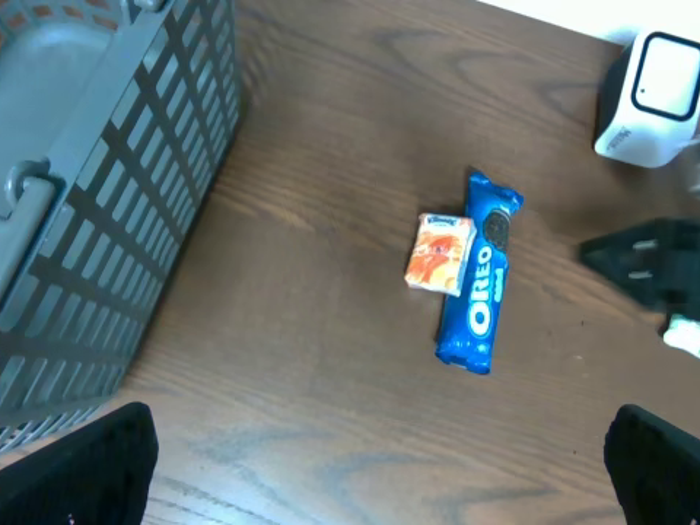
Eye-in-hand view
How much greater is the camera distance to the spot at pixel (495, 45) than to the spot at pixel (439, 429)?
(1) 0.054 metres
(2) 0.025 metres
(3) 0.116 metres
3
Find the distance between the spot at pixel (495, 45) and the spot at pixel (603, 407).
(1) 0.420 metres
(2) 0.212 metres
1
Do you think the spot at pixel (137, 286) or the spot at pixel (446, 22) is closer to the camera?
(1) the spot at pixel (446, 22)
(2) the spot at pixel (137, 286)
2
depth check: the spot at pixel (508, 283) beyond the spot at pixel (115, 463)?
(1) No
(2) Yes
2
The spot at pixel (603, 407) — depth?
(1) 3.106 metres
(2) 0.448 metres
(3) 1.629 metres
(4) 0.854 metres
2
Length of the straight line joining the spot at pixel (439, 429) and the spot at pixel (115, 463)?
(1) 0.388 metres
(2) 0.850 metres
1
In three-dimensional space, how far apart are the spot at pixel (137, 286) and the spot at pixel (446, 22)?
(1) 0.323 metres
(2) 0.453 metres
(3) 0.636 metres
2
